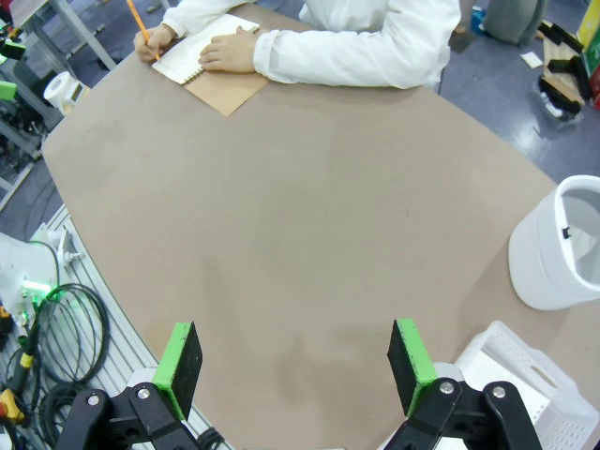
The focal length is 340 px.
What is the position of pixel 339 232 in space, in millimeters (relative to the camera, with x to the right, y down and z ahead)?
(52, 0, 453)

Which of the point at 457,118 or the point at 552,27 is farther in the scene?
the point at 552,27

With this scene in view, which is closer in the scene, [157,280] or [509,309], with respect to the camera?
[509,309]

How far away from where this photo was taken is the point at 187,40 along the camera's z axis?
63.9 centimetres

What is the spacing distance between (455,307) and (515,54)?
2014mm

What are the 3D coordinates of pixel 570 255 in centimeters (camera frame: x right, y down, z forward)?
(27.4, 2.3, 26.9)

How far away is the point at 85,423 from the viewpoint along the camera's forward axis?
0.07 meters

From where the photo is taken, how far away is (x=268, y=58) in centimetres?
51.6

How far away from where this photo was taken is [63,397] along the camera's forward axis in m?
0.54

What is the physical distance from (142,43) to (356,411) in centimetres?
75.2

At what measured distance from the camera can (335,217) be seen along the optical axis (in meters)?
0.46

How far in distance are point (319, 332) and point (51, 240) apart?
0.70 meters

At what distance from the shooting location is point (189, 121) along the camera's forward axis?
56.0 centimetres

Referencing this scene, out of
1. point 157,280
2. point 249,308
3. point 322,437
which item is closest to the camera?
point 322,437

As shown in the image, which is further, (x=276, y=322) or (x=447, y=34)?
(x=447, y=34)

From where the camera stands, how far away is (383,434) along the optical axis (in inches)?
14.12

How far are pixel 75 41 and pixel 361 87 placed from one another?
341.3cm

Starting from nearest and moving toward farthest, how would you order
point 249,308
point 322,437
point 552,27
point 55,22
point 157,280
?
point 322,437 < point 249,308 < point 157,280 < point 552,27 < point 55,22

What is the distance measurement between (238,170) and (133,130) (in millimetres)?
256

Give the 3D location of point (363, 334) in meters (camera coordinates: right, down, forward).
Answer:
(0.077, 0.125, 0.405)

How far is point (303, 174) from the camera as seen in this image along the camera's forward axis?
0.49m

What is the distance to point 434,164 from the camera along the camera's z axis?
465 mm

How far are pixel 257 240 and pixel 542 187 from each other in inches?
17.23
